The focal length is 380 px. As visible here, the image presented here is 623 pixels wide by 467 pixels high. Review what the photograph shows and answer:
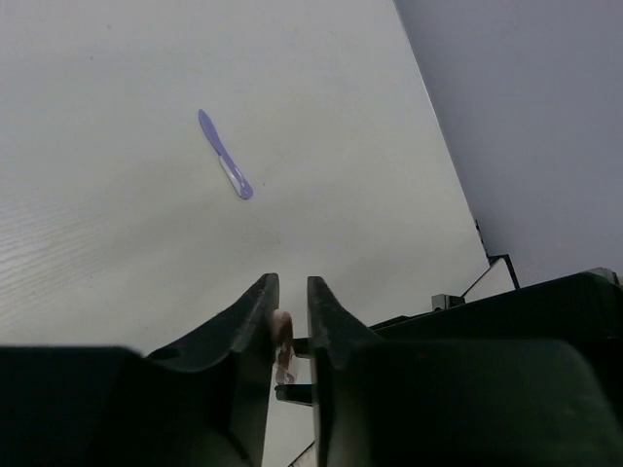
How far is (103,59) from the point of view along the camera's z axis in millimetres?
348

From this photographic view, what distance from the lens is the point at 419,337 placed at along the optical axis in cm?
14.6

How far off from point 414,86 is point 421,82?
24mm

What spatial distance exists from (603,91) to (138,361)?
0.70 metres

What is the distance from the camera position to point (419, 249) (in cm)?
58.4

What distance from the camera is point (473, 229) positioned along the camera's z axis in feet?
2.26

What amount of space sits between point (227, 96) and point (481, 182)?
50.9 centimetres

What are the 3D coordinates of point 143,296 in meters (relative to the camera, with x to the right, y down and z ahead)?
(-0.148, 0.051, 0.342)

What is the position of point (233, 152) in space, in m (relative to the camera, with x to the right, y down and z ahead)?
(-0.081, -0.095, 0.415)

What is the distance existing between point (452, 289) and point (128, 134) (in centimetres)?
51.9

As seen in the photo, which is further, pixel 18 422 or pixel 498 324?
pixel 498 324

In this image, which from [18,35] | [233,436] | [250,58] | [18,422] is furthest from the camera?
[250,58]

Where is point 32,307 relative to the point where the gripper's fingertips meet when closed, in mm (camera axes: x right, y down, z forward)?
(-209, 36, 143)

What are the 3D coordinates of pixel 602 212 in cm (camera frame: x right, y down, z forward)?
(46.3, -4.2, 59.1)

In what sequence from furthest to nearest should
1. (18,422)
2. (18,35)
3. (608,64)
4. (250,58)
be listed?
(608,64), (250,58), (18,35), (18,422)

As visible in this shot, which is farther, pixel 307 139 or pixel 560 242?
pixel 560 242

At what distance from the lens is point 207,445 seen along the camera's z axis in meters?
0.06

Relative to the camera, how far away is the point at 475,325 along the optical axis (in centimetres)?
13.9

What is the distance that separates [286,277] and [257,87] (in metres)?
0.23

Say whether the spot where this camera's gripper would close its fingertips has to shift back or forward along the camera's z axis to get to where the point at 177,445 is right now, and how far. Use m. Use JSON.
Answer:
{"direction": "back", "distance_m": 0.101}

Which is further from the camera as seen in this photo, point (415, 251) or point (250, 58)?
point (415, 251)

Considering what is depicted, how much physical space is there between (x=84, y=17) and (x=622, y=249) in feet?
2.54

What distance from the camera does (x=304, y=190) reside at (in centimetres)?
46.7

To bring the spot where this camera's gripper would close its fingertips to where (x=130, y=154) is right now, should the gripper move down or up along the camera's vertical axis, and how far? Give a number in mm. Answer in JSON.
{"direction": "up", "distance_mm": 96}

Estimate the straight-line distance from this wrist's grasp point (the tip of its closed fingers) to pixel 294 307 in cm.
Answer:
29.3

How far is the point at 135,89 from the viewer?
36.2 cm

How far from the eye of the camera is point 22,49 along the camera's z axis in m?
0.31
